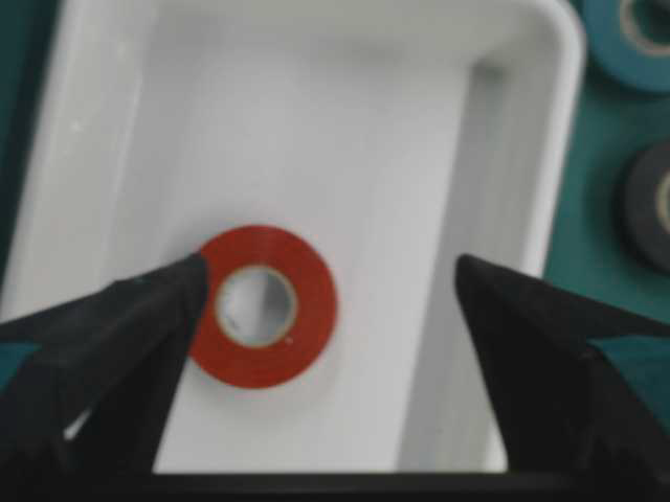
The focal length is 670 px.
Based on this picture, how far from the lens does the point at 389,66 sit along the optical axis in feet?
1.083

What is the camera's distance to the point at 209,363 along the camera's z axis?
11.84 inches

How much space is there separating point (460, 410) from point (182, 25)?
232 mm

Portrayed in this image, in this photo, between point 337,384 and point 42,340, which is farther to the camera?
point 337,384

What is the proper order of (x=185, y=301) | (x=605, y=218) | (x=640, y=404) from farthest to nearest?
(x=605, y=218), (x=185, y=301), (x=640, y=404)

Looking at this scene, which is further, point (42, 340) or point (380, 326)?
point (380, 326)

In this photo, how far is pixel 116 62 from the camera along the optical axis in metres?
0.322

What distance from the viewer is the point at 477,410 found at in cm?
29.2

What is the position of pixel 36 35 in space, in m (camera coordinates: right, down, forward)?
(-0.149, -0.108, 0.339)

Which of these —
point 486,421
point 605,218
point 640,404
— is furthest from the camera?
point 605,218

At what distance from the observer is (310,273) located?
302mm

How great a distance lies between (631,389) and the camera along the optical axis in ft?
0.295

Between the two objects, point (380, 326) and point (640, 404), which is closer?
point (640, 404)

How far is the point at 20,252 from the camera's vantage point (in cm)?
28.7

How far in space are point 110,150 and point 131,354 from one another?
0.769 feet

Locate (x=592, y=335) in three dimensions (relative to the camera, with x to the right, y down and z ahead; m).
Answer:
(0.042, 0.014, 0.106)

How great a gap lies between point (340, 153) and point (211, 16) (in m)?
0.095

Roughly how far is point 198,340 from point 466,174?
15.1 centimetres

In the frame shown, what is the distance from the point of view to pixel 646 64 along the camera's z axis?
0.308 metres

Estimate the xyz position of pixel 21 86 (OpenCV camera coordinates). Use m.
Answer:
(-0.155, -0.081, 0.339)

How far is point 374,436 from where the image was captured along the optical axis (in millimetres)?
321

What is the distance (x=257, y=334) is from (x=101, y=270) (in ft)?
0.283

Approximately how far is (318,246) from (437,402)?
9.4 cm
